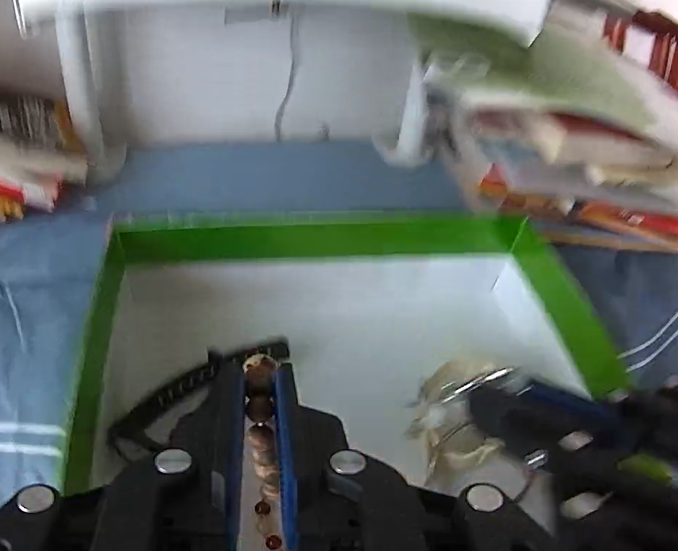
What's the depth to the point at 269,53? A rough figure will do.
approximately 43cm
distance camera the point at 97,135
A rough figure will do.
approximately 38cm
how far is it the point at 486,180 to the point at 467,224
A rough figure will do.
approximately 12cm
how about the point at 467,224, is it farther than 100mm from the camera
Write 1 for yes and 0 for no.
1
